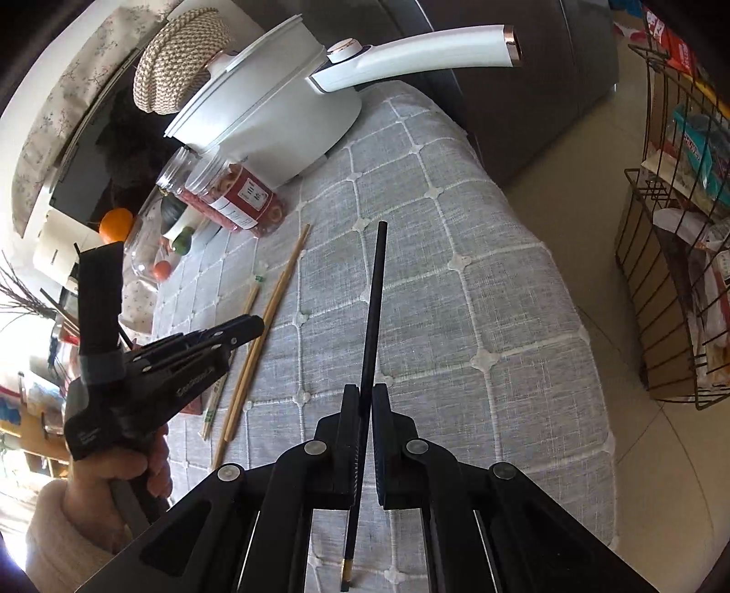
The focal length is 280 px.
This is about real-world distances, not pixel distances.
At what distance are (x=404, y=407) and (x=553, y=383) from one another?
0.095m

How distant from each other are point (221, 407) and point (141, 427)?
0.578 feet

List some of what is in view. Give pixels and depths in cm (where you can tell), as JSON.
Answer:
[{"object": "wooden chopsticks", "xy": [269, 314], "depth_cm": 26.1}, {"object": "black chopstick", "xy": [374, 292]}]

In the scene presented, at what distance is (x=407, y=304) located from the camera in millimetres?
197

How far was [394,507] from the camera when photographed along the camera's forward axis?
0.066m

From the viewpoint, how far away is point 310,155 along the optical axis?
0.288m

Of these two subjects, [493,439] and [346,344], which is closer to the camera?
[493,439]

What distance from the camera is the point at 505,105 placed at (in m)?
0.325

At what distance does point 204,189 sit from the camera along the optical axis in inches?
9.18

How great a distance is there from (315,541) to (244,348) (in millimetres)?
199

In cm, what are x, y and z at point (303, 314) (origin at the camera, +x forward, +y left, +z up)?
(24.5, 5.6, 0.6)

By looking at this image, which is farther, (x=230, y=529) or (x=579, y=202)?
(x=579, y=202)

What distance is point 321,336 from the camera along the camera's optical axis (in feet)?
0.746

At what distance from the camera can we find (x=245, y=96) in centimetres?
19.5

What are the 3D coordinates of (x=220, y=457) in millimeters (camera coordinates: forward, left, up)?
(242, 155, -144)

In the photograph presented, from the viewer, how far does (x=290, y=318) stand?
0.252 m

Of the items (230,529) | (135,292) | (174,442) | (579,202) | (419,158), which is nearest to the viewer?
(230,529)

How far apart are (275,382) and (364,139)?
284 millimetres
